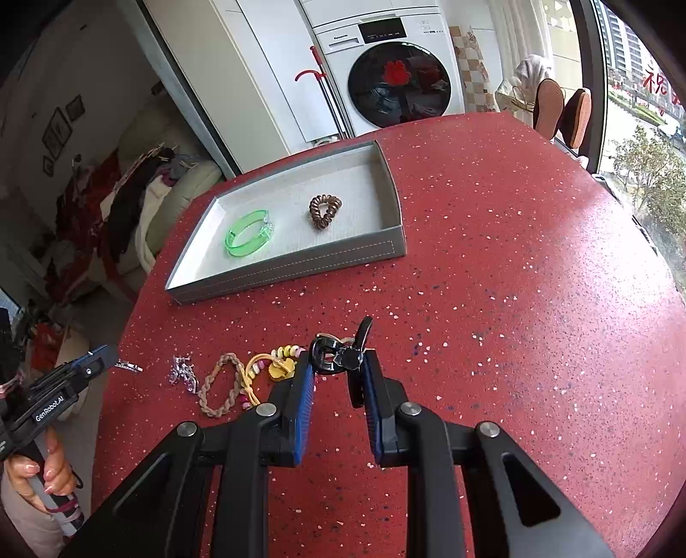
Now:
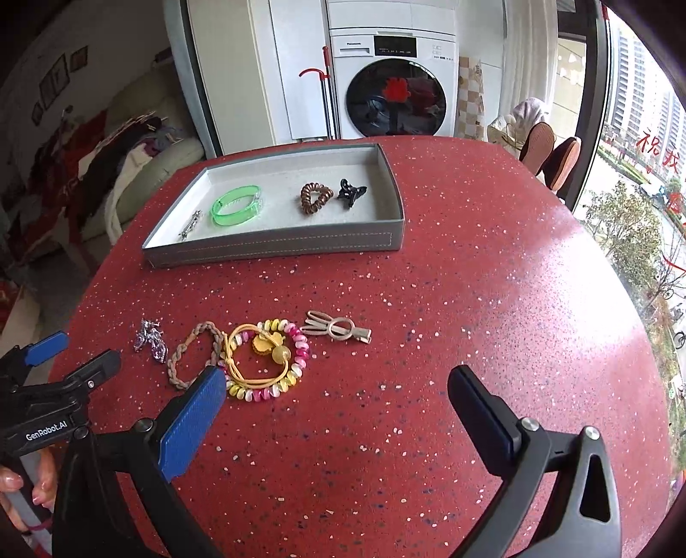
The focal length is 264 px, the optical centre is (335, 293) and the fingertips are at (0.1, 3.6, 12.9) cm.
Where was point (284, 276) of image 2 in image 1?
[295, 299]
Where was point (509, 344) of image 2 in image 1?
[527, 346]
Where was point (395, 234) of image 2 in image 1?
[395, 241]
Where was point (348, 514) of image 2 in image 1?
[356, 525]
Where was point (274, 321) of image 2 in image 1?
[286, 348]
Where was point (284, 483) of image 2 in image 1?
[300, 497]
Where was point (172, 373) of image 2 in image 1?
[203, 403]
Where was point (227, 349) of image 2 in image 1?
[245, 379]
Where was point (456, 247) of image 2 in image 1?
[466, 241]
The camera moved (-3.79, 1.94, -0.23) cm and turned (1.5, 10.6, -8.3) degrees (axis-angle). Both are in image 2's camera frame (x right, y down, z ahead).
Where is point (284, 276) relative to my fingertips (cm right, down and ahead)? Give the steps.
In image 1: (295, 299)
Lens distortion: small
Corrected for the turn = (295, 299) rotated by (-1.5, -10.6, 8.3) degrees = (242, 297)
Shift in x = 242 - 284 = -42 px
Pixels from centre = 242 - 335 = -93 px
Depth = (focal length * move right - pixels from centre * move ahead) / shift = (264 * (-3.79) - (-93) * (-0.23)) / (-42) = (-1000.56 - 21.39) / (-42) = -1021.95 / (-42) = 24.3 cm
Right of the camera = (x - centre x) * depth / focal length = (284 - 335) * 24.3 / 264 = -4.7 cm
Down from the camera = (y - centre y) * depth / focal length = (276 - 293) * 24.3 / 264 = -1.6 cm
Offset = (right, down, depth) - fingertips = (-4.7, -1.6, 24.3) - (0.1, 3.6, 12.9) = (-4.8, -5.2, 11.4) cm
Between the fingers? no
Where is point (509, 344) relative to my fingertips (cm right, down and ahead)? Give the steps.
In image 1: (527, 346)
Lens distortion: large, but it has little effect on this depth
Corrected for the turn = (527, 346) rotated by (-1.5, -10.6, 8.3) degrees = (453, 369)
Shift in x = 453 - 509 = -56 px
Pixels from centre = 453 - 335 = 118 px
Depth = (focal length * move right - pixels from centre * move ahead) / shift = (264 * (-3.79) - 118 * (-0.23)) / (-56) = (-1000.56 - (-27.14)) / (-56) = -973.42 / (-56) = 17.4 cm
Right of the camera ≈ 13.8 cm
Down from the camera ≈ 4.1 cm
Offset = (right, down, depth) - fingertips = (13.8, 4.1, 17.4) - (0.1, 3.6, 12.9) = (13.7, 0.5, 4.5) cm
Between the fingers? no
